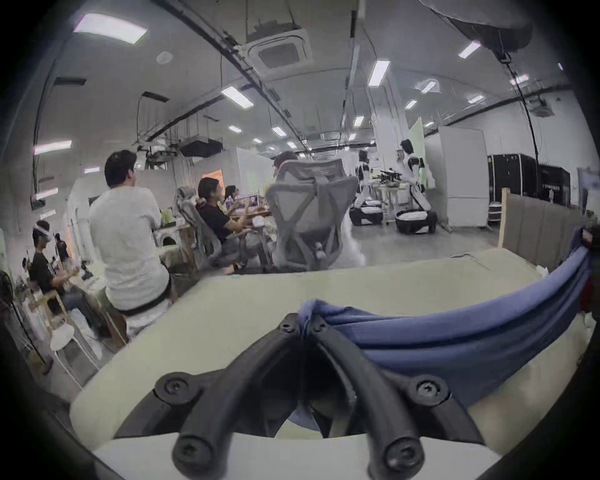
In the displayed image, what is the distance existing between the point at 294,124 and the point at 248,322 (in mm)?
7974

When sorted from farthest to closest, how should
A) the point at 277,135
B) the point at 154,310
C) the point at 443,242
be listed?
the point at 277,135 > the point at 443,242 > the point at 154,310

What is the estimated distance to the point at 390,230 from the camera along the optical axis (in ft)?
9.558

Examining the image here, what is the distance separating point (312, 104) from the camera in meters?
5.830

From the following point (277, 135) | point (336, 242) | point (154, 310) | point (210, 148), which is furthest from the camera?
point (277, 135)

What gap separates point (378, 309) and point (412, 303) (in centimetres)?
13.3

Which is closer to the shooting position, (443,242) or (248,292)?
(248,292)

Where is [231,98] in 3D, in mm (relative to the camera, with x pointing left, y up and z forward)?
(1572, 3243, 3006)

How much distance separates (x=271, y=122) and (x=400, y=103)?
16.221ft

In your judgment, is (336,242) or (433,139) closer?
(336,242)

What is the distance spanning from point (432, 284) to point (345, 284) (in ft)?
1.247

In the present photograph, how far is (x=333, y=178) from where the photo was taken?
0.835 m

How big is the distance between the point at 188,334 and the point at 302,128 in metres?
8.027

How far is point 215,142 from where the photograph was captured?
5702 mm

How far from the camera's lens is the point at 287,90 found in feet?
16.324

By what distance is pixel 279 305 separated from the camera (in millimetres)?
666

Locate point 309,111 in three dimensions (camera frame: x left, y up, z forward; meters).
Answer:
(-0.389, 5.363, 6.158)

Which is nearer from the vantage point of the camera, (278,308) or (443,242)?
(278,308)

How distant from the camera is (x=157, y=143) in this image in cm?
447.2

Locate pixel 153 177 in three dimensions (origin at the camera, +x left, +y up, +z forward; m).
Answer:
(5.670, 2.428, 5.044)

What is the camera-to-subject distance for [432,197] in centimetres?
276.1

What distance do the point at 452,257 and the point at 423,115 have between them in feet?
24.532

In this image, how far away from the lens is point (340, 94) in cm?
513.9
